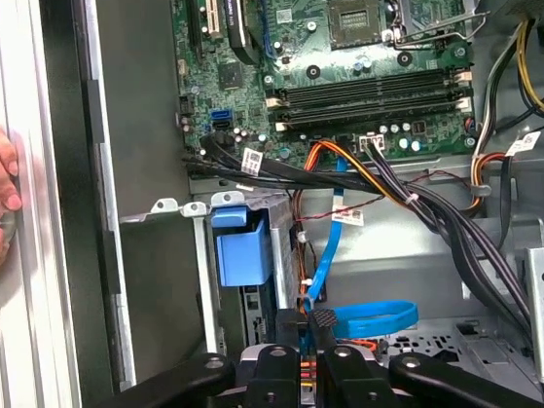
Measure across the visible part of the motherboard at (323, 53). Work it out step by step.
Physical size ≈ 24.7 cm
Endpoints: (176, 53), (471, 53)
Size in pixels = 471 - 176 = 295 px
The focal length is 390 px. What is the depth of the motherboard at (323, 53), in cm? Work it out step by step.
Distance = focal length · physical size / size in pixels = 390 · 24.7 / 295 = 32.7 cm
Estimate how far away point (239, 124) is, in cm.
33.5
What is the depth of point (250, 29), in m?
0.276
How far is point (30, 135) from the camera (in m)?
0.391
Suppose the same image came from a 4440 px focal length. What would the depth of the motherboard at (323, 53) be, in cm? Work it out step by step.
Distance = focal length · physical size / size in pixels = 4440 · 24.7 / 295 = 371.8 cm
